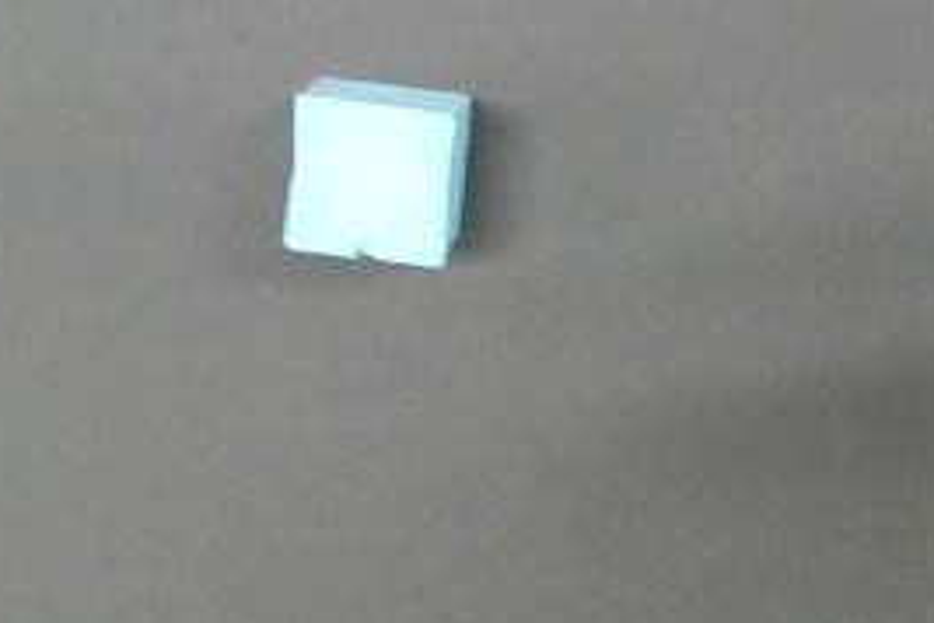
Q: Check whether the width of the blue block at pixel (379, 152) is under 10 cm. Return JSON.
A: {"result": true}
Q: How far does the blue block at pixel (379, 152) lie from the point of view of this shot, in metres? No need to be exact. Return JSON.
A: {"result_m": 0.51}
